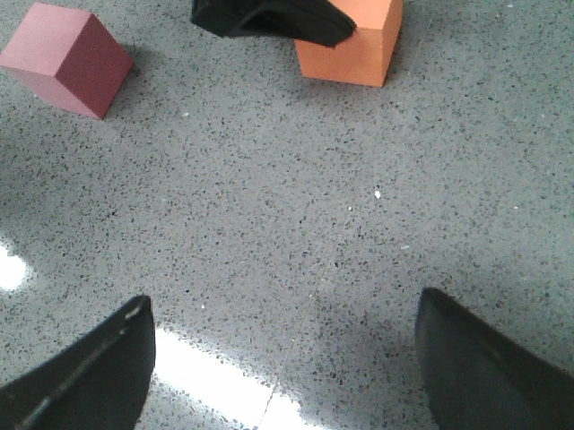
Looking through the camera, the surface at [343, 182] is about 31 centimeters away.
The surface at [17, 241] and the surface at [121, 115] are 13 centimeters apart.
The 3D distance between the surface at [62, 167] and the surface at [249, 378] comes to 23 centimeters.
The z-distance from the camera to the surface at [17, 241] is 34 centimeters.
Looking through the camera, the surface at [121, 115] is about 37 centimeters away.
